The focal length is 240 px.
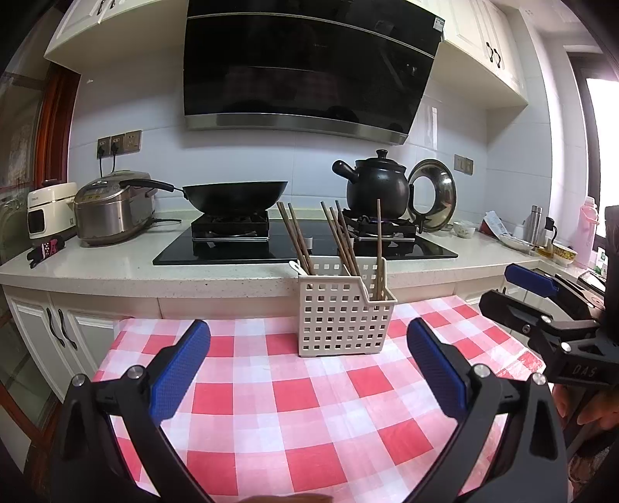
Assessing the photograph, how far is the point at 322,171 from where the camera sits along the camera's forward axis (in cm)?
97.2

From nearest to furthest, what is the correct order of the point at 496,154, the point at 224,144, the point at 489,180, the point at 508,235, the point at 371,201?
the point at 371,201, the point at 224,144, the point at 508,235, the point at 496,154, the point at 489,180

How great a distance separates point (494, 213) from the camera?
102.5cm

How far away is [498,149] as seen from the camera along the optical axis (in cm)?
101.0

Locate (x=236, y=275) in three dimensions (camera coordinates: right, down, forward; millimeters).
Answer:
(-132, 37, 423)

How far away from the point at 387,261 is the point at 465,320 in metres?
0.242

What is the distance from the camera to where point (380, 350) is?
370 millimetres

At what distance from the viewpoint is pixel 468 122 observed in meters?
1.023

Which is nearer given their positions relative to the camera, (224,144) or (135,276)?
(135,276)

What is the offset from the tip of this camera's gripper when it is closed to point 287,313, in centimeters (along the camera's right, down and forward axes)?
(-4.3, 8.3, 33.7)

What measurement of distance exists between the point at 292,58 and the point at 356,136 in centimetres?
42.2

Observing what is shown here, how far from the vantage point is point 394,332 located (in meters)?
0.431

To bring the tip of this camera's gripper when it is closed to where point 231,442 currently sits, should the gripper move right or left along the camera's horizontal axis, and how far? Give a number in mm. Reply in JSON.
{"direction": "left", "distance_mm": 89}

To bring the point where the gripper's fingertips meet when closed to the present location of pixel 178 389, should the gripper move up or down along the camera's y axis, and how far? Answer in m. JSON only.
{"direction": "down", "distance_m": 0.019}

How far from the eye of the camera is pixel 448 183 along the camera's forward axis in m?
0.780

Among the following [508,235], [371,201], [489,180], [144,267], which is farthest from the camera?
[489,180]

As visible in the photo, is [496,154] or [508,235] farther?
[496,154]

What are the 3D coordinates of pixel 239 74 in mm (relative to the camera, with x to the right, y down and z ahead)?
(-232, -604, 610)

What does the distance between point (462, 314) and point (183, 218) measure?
101.6cm

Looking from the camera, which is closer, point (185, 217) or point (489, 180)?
point (185, 217)

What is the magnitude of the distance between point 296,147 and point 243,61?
426mm

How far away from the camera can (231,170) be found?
2.912 ft

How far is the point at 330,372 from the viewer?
33.0 centimetres

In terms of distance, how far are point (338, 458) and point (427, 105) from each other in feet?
4.562

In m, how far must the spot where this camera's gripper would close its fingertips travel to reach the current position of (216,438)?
0.220

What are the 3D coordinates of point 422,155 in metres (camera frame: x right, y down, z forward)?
(0.574, -0.504, 1.039)

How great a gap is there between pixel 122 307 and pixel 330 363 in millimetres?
440
